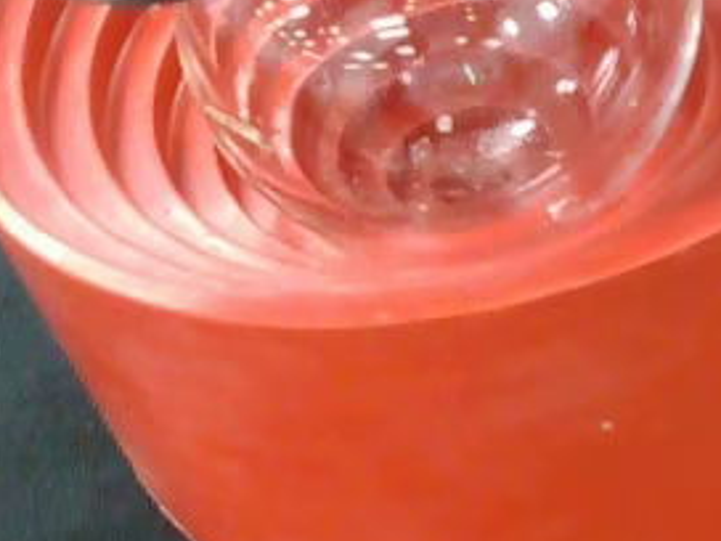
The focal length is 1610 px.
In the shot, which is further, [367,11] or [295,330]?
[367,11]

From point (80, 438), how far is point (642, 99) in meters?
0.074

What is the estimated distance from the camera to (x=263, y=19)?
0.495 feet

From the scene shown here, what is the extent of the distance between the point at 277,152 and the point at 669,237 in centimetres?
4.8

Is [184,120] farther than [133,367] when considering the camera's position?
Yes

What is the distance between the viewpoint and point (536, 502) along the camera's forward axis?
136mm

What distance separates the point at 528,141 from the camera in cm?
15.3

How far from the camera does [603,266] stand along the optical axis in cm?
11.8

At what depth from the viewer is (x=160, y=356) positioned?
131 mm

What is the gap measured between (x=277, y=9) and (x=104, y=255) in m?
0.031

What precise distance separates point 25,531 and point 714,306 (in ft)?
0.280

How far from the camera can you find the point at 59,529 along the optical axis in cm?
17.4

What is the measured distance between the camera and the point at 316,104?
6.01 inches

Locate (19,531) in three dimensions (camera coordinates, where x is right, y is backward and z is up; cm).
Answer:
(-3.7, -17.5, -2.9)

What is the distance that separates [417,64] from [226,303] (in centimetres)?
3.8

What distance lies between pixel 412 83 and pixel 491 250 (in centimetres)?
1.7

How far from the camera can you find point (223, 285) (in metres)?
0.128

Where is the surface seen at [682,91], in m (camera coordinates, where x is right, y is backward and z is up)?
(0.030, -0.152, 0.017)

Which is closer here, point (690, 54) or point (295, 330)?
point (295, 330)

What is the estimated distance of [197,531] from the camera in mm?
164

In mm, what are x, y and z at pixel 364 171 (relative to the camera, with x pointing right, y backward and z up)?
(0, -155, 9)
